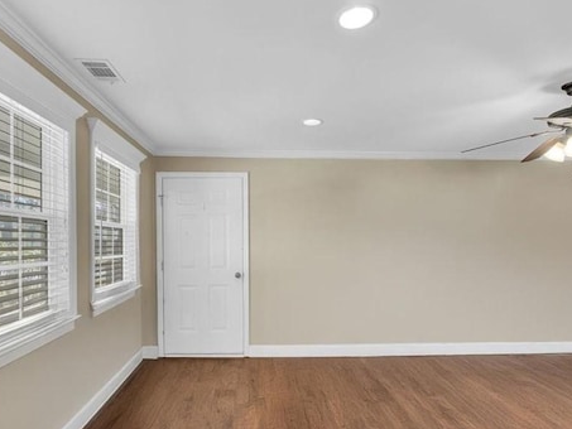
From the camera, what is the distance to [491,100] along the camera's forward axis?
2.62 m

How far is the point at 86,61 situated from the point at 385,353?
3.94m

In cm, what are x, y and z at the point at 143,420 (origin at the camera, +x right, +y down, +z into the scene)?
(-107, 155, 232)

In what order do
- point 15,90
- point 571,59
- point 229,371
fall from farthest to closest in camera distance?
1. point 229,371
2. point 571,59
3. point 15,90

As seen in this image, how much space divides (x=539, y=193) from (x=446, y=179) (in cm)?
115

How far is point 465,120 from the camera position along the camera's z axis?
3035 mm

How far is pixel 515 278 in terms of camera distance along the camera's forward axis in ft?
13.5

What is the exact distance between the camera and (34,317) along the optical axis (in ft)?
5.68

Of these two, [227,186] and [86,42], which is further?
[227,186]

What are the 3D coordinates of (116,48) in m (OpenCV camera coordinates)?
(-0.92, -0.89, 1.81)

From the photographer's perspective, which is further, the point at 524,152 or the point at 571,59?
the point at 524,152

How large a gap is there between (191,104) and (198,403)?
240 centimetres

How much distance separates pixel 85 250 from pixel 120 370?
1.33 meters

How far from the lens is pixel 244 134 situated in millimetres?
3300

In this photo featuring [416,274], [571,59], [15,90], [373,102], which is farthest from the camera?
[416,274]

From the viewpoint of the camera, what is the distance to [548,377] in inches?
132

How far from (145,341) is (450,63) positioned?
3.78 meters

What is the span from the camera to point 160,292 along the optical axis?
3.67 meters

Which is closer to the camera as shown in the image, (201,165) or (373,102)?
(373,102)

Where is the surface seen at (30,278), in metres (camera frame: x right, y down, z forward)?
(-1.42, 0.36, 1.73)

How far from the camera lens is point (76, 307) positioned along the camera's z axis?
2.08 meters

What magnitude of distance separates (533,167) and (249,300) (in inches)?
147

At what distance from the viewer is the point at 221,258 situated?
3.78 meters
